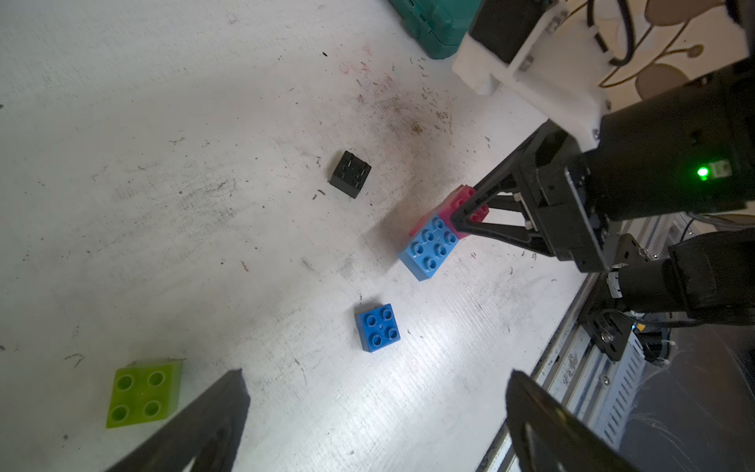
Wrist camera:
To reach the lime green brick at column 142, row 392, which way would the dark blue brick at column 378, row 327 need to slide across the image, right or left?
(A) left
(B) right
Answer: A
Is the dark blue brick at column 378, row 327 wider than 1.9 cm across?
(A) Yes
(B) No
Answer: A
